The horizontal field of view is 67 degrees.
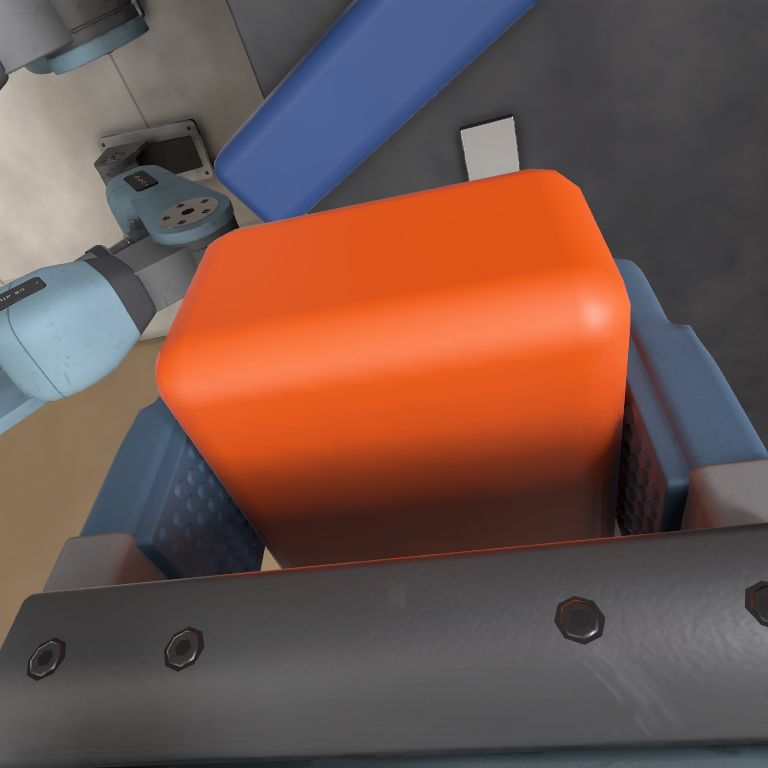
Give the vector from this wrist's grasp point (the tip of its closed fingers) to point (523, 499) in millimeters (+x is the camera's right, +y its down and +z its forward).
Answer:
(16, 23, -37)

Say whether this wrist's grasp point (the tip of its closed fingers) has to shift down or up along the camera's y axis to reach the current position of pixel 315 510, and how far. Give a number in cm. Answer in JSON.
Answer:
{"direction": "down", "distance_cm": 2.6}

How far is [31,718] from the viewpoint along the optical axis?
64 millimetres

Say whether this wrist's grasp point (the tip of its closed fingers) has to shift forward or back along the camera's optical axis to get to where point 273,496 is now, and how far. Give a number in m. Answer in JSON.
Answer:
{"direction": "back", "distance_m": 0.035}

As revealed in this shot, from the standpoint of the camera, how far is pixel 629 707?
0.171 feet

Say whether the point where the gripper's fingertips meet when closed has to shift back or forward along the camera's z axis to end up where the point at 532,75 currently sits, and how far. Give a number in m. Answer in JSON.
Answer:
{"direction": "forward", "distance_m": 0.159}

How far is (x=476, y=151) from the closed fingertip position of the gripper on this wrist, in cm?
22.1

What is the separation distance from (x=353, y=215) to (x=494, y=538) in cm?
6.0

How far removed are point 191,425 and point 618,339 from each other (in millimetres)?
60

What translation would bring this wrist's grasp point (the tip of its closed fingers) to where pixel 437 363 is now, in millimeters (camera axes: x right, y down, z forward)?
(1, 2, -56)

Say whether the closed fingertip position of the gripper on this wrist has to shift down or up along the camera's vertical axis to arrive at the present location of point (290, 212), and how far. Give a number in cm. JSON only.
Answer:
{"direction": "up", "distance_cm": 8.6}

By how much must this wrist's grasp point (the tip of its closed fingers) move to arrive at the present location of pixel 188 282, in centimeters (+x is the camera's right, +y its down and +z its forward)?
(-29.7, -14.6, 73.8)

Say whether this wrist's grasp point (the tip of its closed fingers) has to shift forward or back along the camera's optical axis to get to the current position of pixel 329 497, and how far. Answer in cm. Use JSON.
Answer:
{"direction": "back", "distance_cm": 3.6}

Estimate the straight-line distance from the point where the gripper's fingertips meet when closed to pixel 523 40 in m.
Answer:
0.226

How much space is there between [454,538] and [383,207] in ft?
0.190

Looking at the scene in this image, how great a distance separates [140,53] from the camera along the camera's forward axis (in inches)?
45.65

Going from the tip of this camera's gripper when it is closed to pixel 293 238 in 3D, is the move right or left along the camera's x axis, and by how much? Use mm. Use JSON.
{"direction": "left", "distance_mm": 21}

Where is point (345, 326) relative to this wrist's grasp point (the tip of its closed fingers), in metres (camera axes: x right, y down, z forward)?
(-0.011, -0.003, -0.055)

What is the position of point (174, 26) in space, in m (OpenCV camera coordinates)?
(-0.403, -0.688, 1.124)

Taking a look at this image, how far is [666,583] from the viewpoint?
59 mm
